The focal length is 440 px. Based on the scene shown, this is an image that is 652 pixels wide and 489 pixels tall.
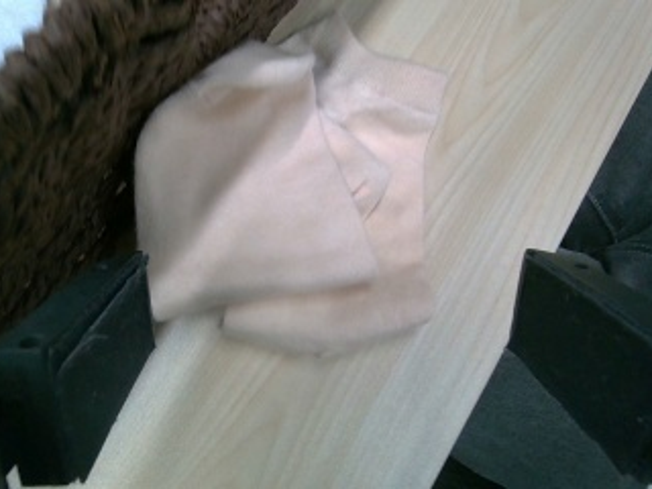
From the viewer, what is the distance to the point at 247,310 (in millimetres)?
178

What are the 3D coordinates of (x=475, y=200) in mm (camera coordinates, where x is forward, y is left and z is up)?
(210, -68, 20)

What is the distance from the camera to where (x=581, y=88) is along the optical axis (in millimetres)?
233

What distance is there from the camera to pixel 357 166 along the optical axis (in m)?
0.197

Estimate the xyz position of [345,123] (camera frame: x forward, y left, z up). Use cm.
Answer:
(20.0, -0.8, 5.4)

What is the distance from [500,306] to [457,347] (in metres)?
0.028

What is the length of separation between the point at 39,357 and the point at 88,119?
0.054m

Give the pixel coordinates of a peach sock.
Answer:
[296, 204]

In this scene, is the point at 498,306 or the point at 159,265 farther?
the point at 498,306

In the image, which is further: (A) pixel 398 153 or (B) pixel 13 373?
(A) pixel 398 153

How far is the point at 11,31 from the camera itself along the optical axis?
0.517 feet

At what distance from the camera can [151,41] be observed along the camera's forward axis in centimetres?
9.4

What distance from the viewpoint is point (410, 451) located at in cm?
19.2

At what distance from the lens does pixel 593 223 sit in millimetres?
377

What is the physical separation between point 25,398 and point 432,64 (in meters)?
0.213

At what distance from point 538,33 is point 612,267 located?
0.192m

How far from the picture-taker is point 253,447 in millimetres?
178

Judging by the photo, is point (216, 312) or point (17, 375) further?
point (216, 312)
